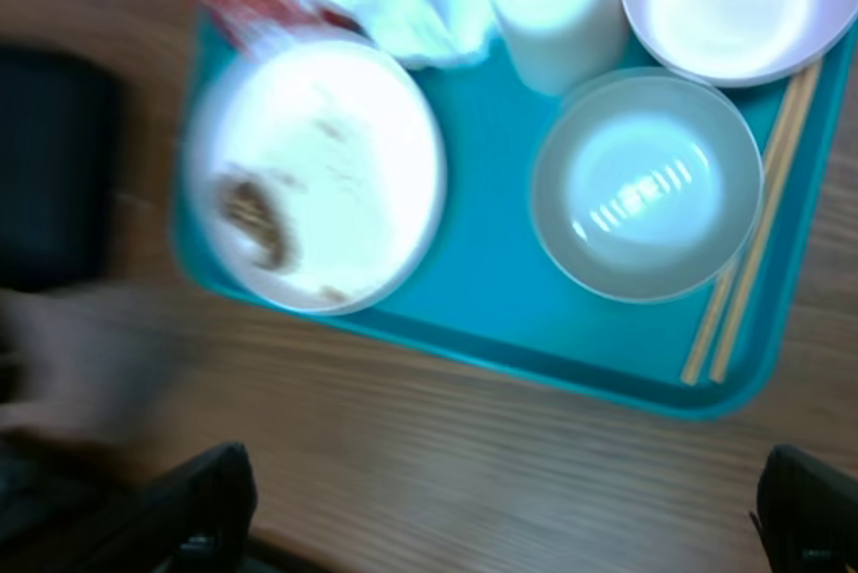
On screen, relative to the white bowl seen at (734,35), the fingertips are lower.
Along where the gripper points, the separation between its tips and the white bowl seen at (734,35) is 0.25m.
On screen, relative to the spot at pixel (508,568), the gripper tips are higher.
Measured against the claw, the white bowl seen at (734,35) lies right.
